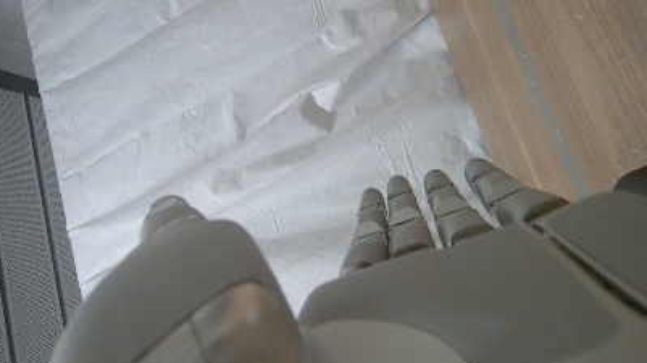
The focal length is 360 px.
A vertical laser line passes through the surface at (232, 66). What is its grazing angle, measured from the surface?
3°
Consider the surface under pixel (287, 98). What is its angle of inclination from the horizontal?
87°
